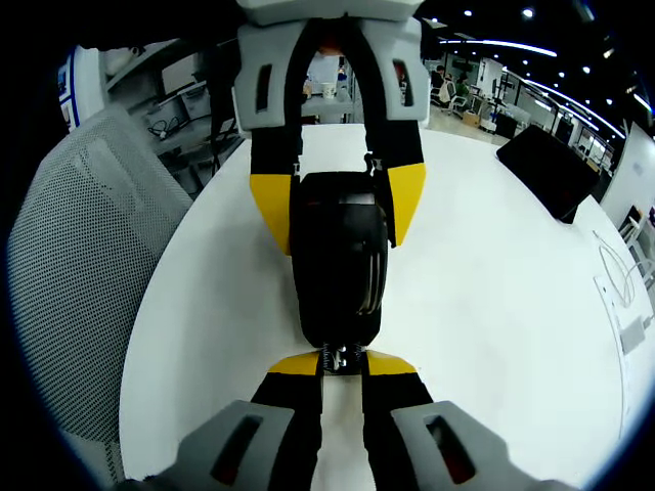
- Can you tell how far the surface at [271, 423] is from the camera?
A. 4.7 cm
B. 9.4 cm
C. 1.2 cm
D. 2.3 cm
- A. 4.7 cm
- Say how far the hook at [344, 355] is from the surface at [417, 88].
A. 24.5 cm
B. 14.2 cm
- B. 14.2 cm
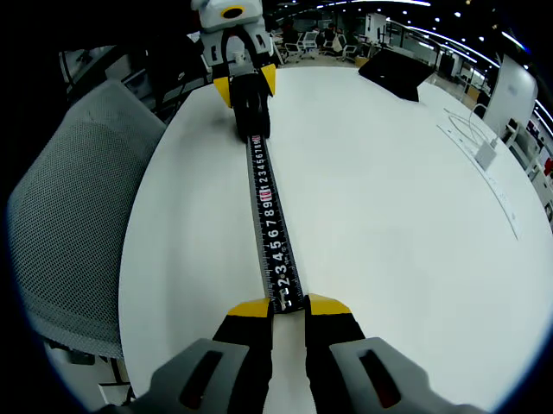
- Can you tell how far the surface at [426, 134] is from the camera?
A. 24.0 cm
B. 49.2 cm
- A. 24.0 cm
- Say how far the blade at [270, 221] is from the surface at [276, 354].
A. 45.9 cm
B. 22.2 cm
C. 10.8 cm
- C. 10.8 cm
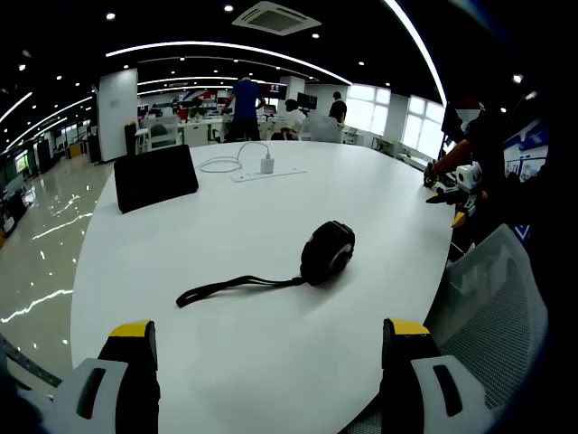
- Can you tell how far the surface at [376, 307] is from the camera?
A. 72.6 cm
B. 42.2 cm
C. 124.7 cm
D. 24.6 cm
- D. 24.6 cm
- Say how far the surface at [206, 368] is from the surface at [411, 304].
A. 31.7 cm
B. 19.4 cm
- A. 31.7 cm
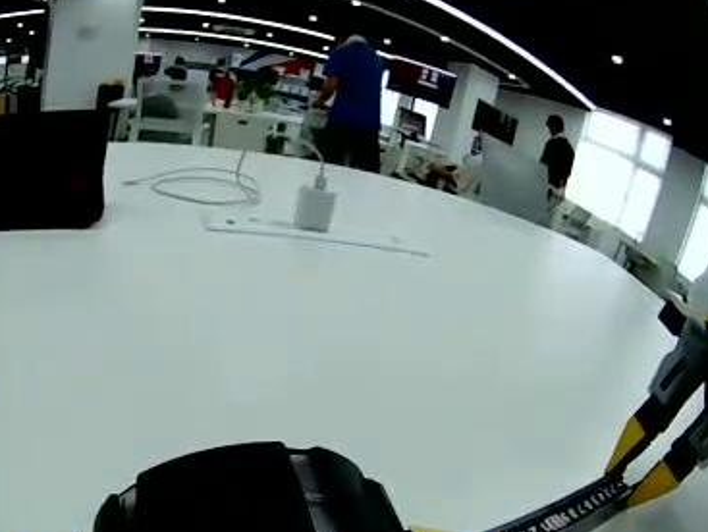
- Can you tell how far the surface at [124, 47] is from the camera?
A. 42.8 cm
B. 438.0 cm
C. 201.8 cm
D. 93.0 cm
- B. 438.0 cm
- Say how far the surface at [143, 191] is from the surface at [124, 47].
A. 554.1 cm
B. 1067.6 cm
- A. 554.1 cm
